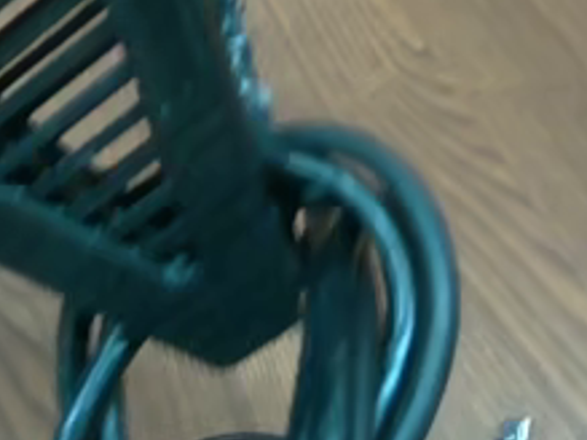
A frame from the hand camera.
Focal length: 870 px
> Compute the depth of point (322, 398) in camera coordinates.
10.2 cm
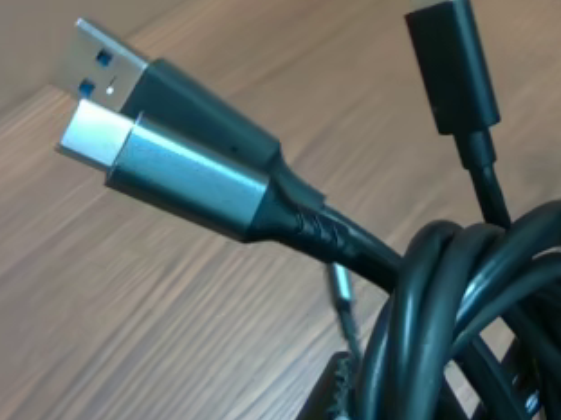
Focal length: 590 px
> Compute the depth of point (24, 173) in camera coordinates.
55.2 cm
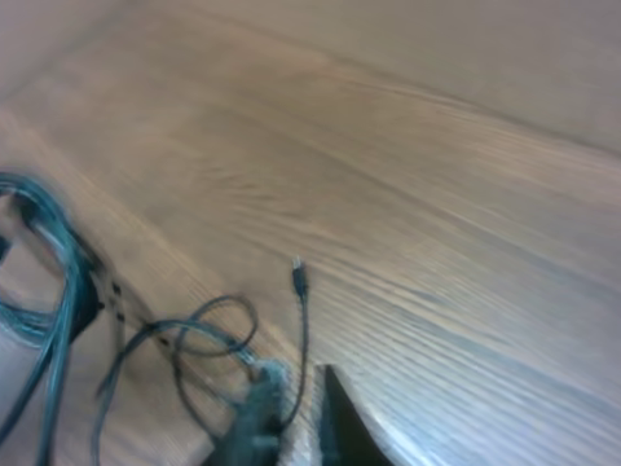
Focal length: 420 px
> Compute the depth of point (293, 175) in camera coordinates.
54.1 cm
